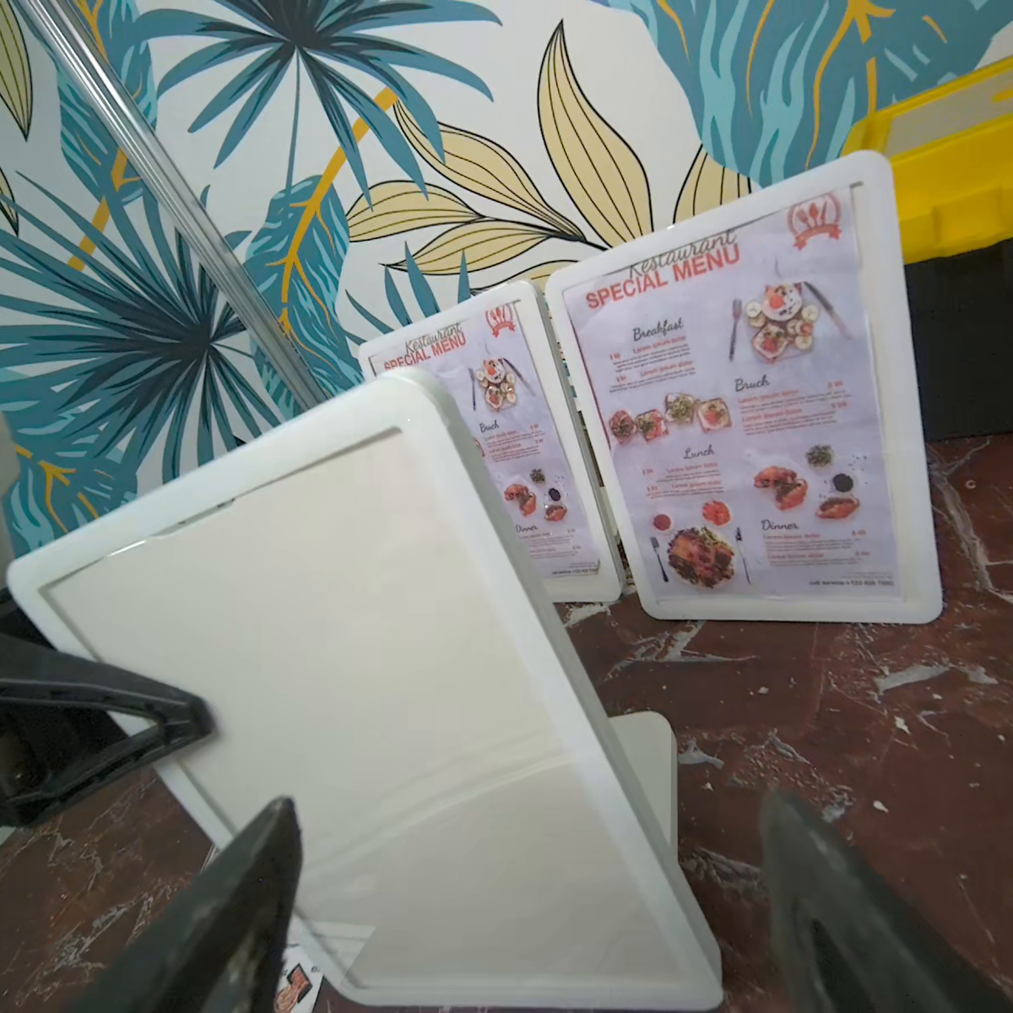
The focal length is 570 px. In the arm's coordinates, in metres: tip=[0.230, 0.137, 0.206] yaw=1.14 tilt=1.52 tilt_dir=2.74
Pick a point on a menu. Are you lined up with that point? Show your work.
Menu: at (725, 332)
Going straight down, the gripper lands: below the picture
Gap right in the picture ≈ 0.094 m
Gap up in the picture ≈ 0.232 m
Picture right, in the arm's axes = (cos(yaw), sin(yaw)) = (cos(1.14), sin(1.14)) = (0.418, 0.909)
Picture up, in the arm's axes = (-sin(yaw), cos(yaw)) = (-0.909, 0.418)
Move = gap right × picture right + gap up × picture up = 0.094 × (0.418, 0.909) + 0.232 × (-0.909, 0.418) = (-0.172, 0.182) m
Target = tip + move = (0.230, 0.137) + (-0.172, 0.182) = (0.058, 0.319) m
Length of the move = √((-0.172)² + 0.182²) = 0.250 m
Lined up (within 0.02 m)? 0.250 ≥ 0.02, so no
